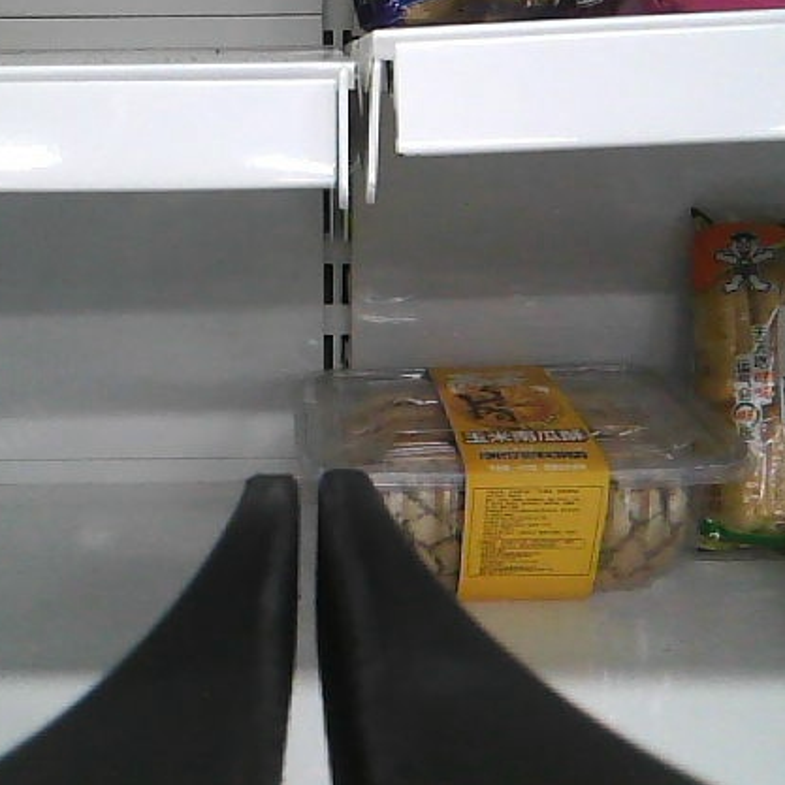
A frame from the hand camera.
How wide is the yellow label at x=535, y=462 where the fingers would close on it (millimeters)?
71 millimeters.

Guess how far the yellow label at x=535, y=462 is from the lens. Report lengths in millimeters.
479 millimeters.

